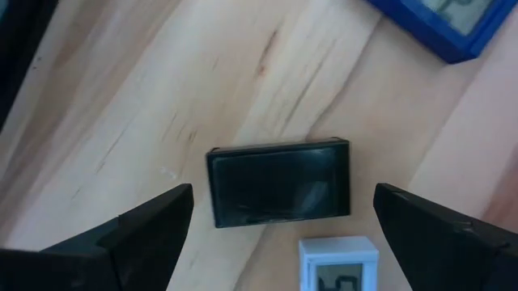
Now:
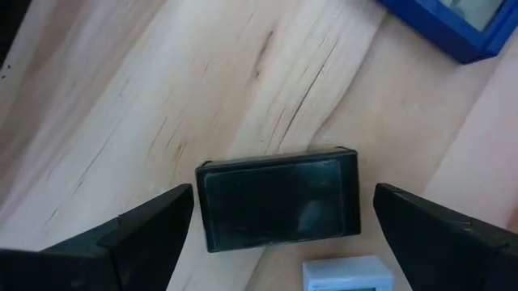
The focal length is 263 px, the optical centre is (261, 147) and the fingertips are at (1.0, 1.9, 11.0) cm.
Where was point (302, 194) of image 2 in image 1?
[299, 178]
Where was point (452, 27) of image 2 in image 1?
[439, 31]
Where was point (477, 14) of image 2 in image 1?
[464, 18]
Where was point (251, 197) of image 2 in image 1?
[254, 180]
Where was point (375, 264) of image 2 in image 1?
[364, 243]
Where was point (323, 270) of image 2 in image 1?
[318, 247]
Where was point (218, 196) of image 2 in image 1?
[225, 178]
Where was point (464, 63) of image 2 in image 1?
[452, 63]
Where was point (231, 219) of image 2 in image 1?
[237, 198]
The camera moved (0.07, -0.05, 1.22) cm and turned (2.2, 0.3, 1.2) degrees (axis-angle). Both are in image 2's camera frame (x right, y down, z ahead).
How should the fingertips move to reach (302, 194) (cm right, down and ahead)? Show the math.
Same point in image 1: (299, 178)
Lens distortion: small
Corrected for the turn = (299, 178) rotated by (-2.2, -0.3, -1.2) degrees = (299, 187)
Parallax in y = 187 - 194 = -7 px, too small to triangulate
Depth by eye ≈ 9.7 cm
Right of the camera = (x - centre x) * depth / focal length = (302 - 261) * 9.7 / 263 = 1.5 cm
Down from the camera = (y - centre y) * depth / focal length = (194 - 147) * 9.7 / 263 = 1.7 cm
From the fingertips = (right, down, depth) - fingertips = (1.5, 1.7, 9.7) - (1.0, 1.9, 11.0) = (0.5, -0.2, -1.3) cm
If I closed now, would that point be between the fingertips? yes
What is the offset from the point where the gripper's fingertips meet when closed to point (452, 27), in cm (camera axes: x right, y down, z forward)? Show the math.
Same point in image 1: (439, 31)
Lens distortion: small
Corrected for the turn = (439, 31) rotated by (-2.2, -0.3, -1.2) degrees = (432, 40)
Parallax in x = 432 - 452 = -20 px
Pixels from centre = 432 - 261 = 171 px
Depth = (focal length * move right - pixels from centre * move ahead) / parallax = (263 * 0.07 - 171 * 1.22) / (-20) = (18.41 - 208.62) / (-20) = -190.21 / (-20) = 9.5 cm
Right of the camera ≈ 7.1 cm
Down from the camera ≈ -4.4 cm
From the fingertips = (right, down, depth) - fingertips = (7.1, -4.4, 9.5) - (1.0, 1.9, 11.0) = (6.1, -6.3, -1.5) cm
If I closed now, would that point be between the fingertips? no
